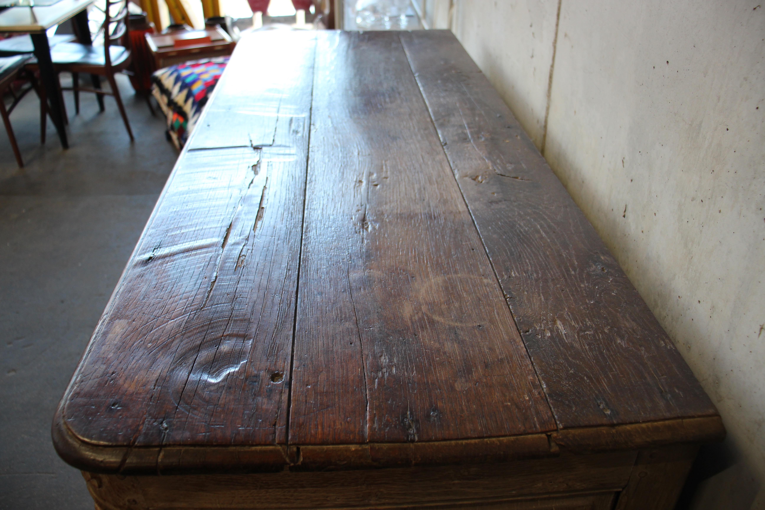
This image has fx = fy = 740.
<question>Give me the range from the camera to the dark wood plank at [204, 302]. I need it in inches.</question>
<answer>41.9</answer>
